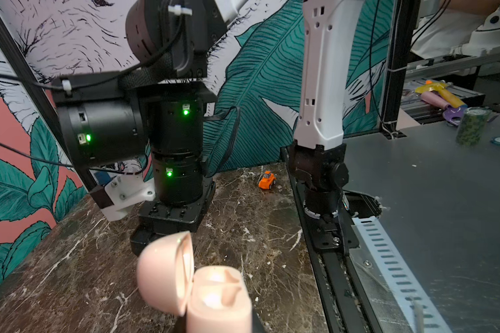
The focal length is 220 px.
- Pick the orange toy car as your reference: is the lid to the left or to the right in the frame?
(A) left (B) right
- A
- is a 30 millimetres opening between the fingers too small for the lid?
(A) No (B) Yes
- A
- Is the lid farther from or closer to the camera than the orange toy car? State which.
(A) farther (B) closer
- B
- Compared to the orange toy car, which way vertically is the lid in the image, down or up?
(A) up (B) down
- B
